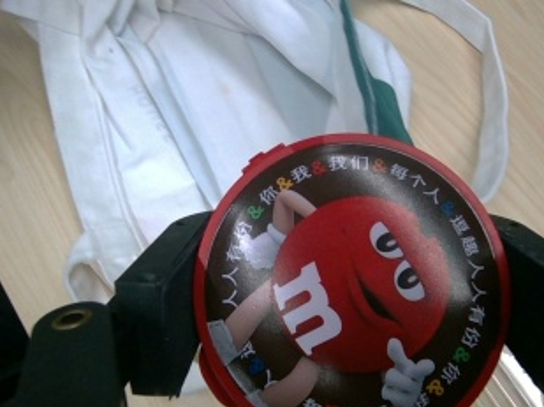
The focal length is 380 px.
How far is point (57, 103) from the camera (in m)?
0.268
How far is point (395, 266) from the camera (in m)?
0.075
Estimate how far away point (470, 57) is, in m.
0.342
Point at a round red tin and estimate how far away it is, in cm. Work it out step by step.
Location: (351, 284)
Edge pixels: (196, 276), (507, 279)
Span in the image = √((507 − 196)² + (279 − 276)²) = 311 px
Actual span ≈ 6.1 cm
Depth = focal length × actual span / span in the image = 380 × 6.1 / 311 = 7.5 cm
